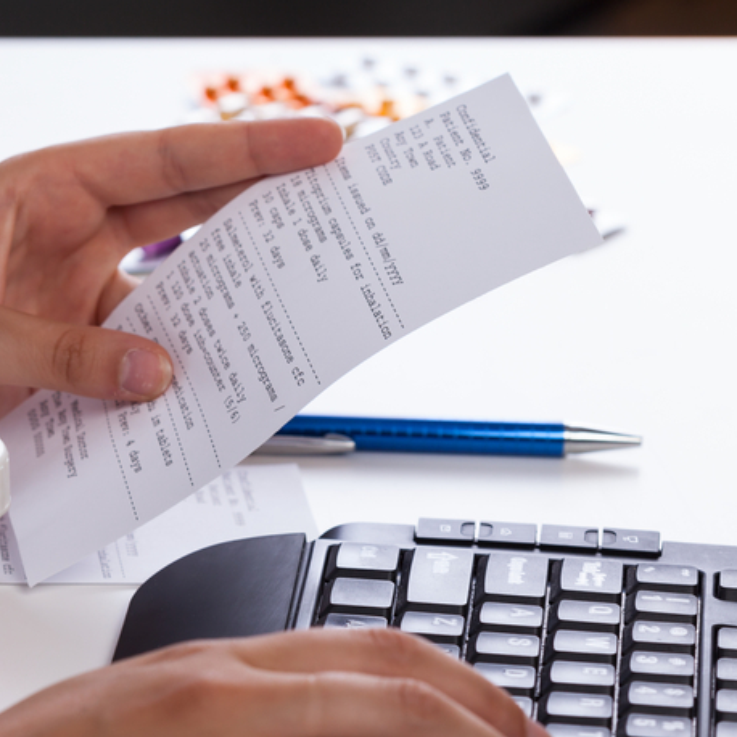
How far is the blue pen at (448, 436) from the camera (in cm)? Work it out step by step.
Edges: (276, 433), (640, 438)
Physical size parallel to the image plane ~ 10.5 cm
Apparent size = sqrt((640 - 276)**2 + (438 - 433)**2) = 364 px
Focal length ~ 3780 px
Depth = focal length * physical size / apparent size = 3780 * 10.5 / 364 = 109.0 cm
